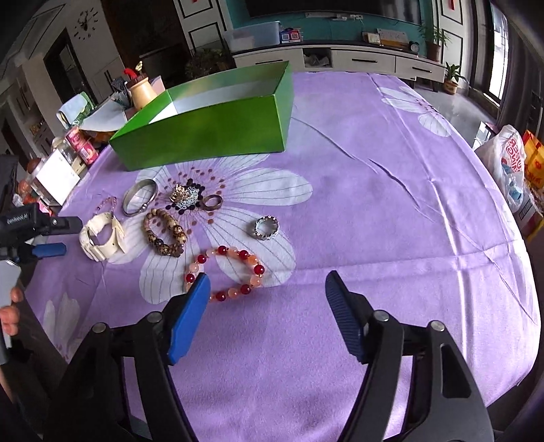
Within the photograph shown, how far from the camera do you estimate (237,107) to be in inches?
7.81

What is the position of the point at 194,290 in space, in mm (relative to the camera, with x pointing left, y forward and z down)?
(36, 93, 34)

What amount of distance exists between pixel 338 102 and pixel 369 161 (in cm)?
17.5

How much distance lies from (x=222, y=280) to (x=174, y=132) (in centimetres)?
19.6

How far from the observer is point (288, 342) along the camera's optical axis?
0.122m

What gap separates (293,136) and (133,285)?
26.0 centimetres

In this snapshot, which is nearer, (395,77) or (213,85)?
(213,85)

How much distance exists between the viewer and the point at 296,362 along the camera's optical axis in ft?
0.370

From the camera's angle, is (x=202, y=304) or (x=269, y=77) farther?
(x=269, y=77)

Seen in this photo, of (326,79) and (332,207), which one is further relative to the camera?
(326,79)

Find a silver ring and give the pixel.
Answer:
(267,227)

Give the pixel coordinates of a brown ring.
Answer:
(211, 203)

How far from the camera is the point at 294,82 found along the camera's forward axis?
41.4 centimetres

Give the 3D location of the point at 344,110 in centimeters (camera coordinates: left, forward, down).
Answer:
(-12.2, 29.0, -17.9)

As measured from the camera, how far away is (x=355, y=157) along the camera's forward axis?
0.216 metres

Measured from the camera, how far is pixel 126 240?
0.208 meters

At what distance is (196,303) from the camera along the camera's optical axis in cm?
9.1

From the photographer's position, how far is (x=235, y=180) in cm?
22.8

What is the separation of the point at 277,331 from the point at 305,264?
0.054 metres
